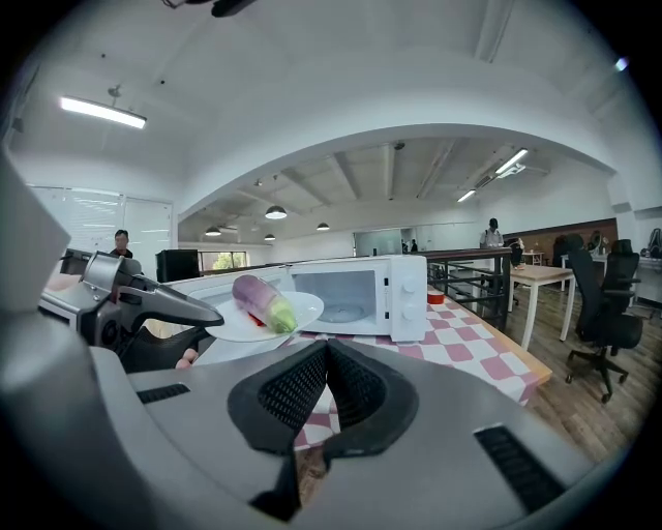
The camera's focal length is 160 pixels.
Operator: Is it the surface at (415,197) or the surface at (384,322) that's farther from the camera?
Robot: surface at (415,197)
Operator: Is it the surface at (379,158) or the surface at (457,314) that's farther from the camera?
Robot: surface at (379,158)
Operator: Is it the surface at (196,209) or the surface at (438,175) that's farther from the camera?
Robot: surface at (438,175)
